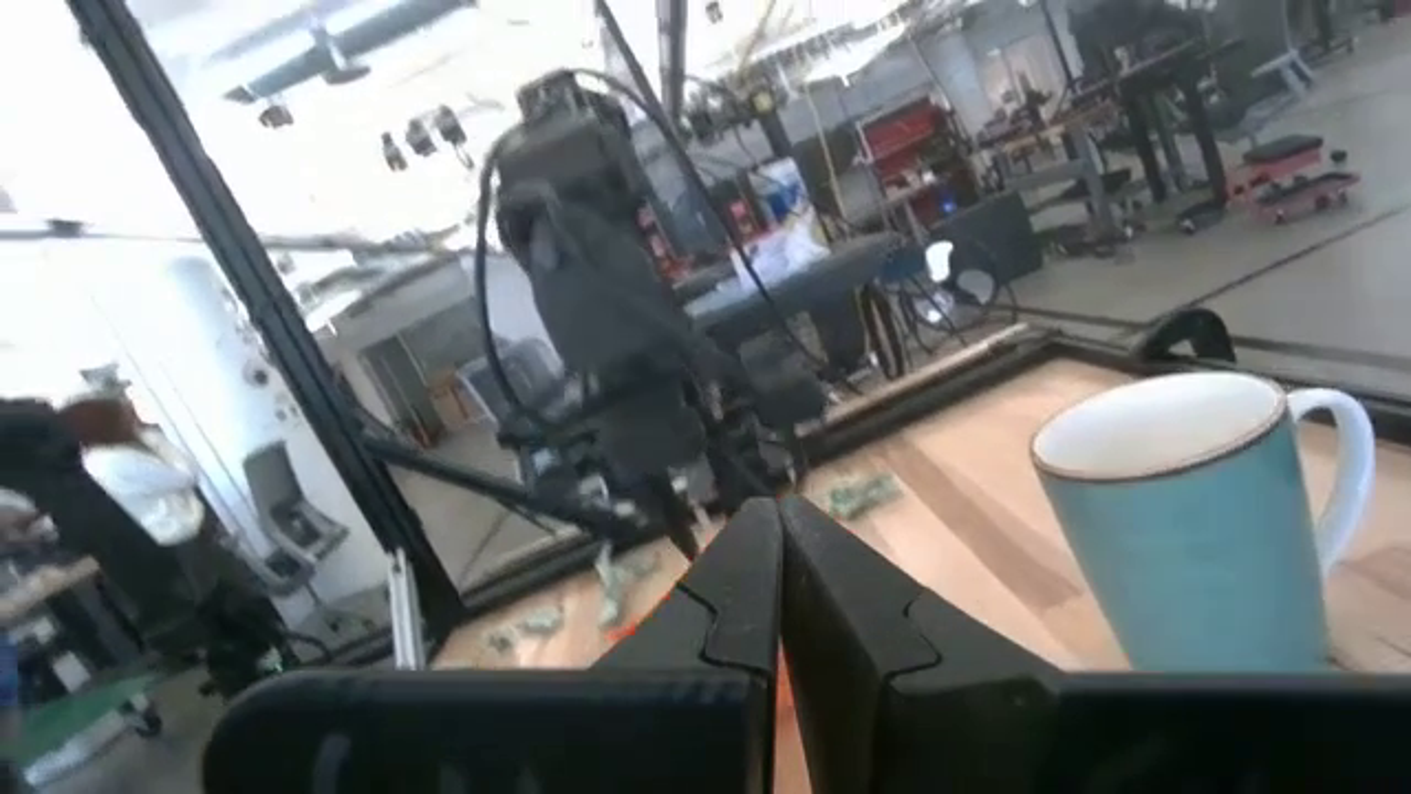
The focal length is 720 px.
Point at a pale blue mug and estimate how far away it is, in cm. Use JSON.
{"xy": [1207, 552], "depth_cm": 26.5}
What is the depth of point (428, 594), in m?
0.772
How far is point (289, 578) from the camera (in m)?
3.530
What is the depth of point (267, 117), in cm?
369.4
